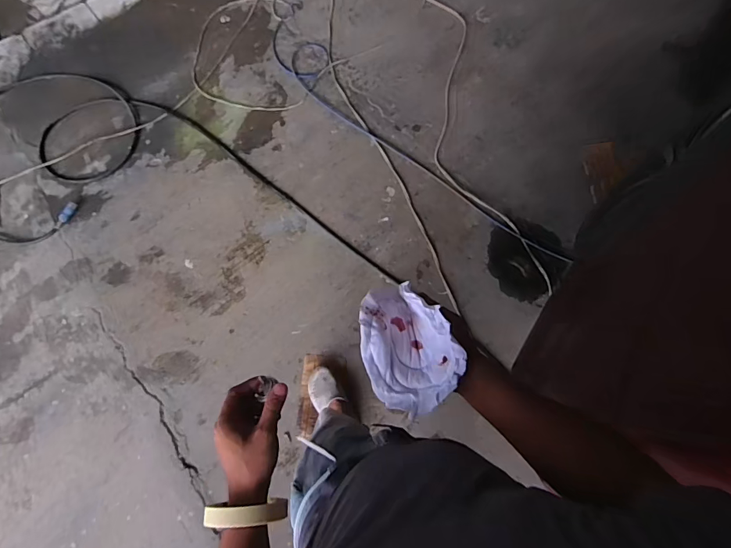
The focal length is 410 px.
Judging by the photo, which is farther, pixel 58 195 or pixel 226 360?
pixel 58 195

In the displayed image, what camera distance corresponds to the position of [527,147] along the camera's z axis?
5.862 feet

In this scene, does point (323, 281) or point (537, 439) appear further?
point (323, 281)

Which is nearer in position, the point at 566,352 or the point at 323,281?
the point at 566,352

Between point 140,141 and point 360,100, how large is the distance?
3.173ft

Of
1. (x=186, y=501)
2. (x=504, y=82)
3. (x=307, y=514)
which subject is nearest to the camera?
(x=307, y=514)

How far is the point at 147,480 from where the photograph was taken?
55.77 inches

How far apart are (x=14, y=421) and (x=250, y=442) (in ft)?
5.280

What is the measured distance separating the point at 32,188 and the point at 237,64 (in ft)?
3.306

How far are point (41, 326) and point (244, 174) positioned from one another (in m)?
0.964

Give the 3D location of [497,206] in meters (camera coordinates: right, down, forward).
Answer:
(0.573, -0.295, 1.770)

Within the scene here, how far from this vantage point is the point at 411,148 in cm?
179.6

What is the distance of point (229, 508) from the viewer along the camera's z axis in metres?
0.461

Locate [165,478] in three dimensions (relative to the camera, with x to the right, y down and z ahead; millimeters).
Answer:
(-694, 709, 1410)

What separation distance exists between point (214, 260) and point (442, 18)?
1571 millimetres

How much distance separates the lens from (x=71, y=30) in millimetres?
1904

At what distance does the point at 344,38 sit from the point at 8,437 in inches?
85.42

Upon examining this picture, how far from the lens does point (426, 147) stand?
1.799 metres

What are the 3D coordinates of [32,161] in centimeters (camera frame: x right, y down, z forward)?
(-138.8, -46.9, 169.5)

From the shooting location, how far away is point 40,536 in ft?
4.815

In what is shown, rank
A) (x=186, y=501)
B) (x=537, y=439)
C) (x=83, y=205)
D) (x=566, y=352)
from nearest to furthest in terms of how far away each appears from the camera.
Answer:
(x=537, y=439) < (x=566, y=352) < (x=186, y=501) < (x=83, y=205)

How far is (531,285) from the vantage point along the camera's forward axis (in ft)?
5.468

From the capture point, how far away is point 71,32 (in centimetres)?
189.9
